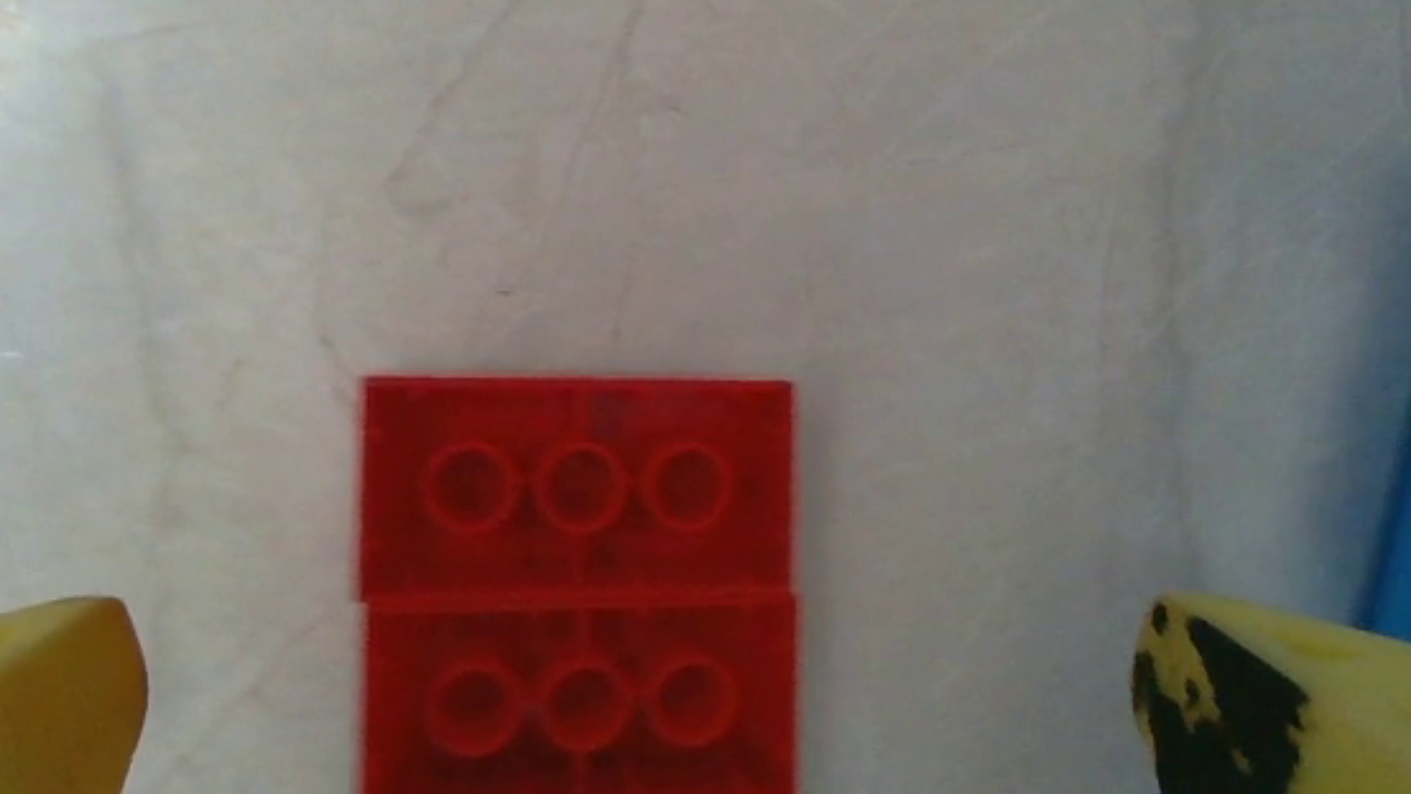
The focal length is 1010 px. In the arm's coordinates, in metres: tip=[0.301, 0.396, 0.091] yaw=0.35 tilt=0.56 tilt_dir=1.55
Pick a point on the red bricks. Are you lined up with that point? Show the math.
Red bricks: pixel (575, 593)
Going straight down, the gripper lands at: (555, 538)
Offset right in the image ≈ 0.002 m
Offset up in the image ≈ -0.007 m
Image right, in the arm's axes = (cos(yaw), sin(yaw)) = (cos(0.35), sin(0.35)) = (0.939, 0.343)
Image up, in the arm's axes = (-sin(yaw), cos(yaw)) = (-0.343, 0.939)
Move = offset right × image right + offset up × image up = 0.002 × (0.939, 0.343) + (-0.007) × (-0.343, 0.939) = (0.004, -0.006) m
New position = tip + move = (0.301, 0.396) + (0.004, -0.006) = (0.305, 0.390) m
Length of the move = √(0.004² + (-0.006)²) = 0.007 m
Lined up (within 0.02 m)? 0.007 < 0.02, so yes
